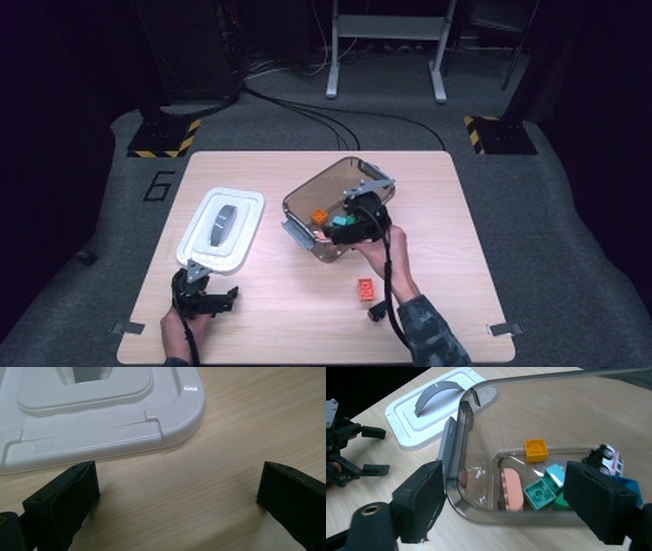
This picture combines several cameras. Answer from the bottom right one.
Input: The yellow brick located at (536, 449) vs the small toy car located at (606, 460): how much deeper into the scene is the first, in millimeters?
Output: About 50mm
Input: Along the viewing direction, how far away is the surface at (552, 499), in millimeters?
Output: About 221mm
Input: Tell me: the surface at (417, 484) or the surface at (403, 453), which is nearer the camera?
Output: The surface at (417, 484)
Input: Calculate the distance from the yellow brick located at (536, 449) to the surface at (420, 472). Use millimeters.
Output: About 216mm
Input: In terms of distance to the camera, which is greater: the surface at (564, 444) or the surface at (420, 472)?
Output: The surface at (564, 444)
